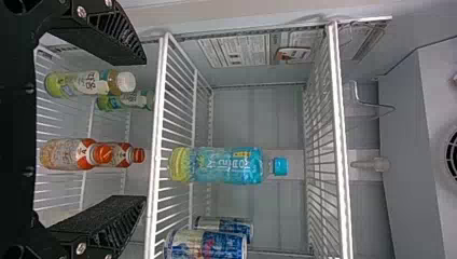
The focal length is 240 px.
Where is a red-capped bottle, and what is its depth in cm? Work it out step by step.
Position in the image: (67, 153)
Edge pixels: (76, 139), (76, 169)
Apparent span = 169 − 139 = 30 px
Real span ≈ 6.0 cm
Depth = focal length × real span / apparent span = 240 × 6.0 / 30 = 48.0 cm
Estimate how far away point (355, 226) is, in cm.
61.1
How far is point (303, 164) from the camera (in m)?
0.651
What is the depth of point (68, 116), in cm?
56.3
